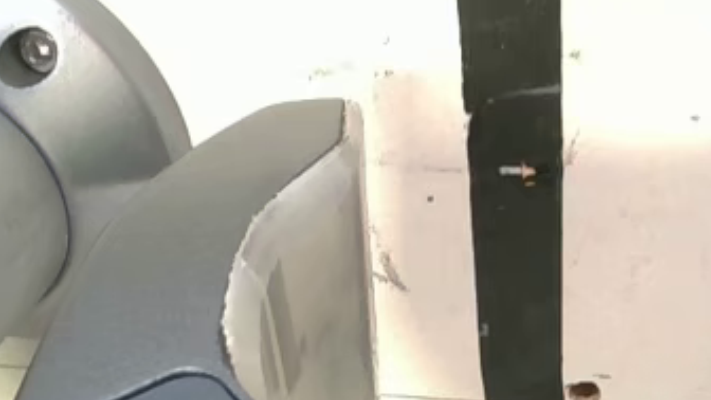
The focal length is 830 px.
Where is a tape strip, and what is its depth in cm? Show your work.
Pixel: (508, 81)
Edges: (462, 79), (561, 78)
Span in pixels = sqrt((561 - 462)^2 + (79 - 78)^2) = 99 px
Real span ≈ 2.0 cm
Depth = focal length * real span / span in pixels = 830 * 2.0 / 99 = 16.8 cm
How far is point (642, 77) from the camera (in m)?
0.164
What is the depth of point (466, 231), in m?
0.190
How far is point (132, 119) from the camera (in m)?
0.182
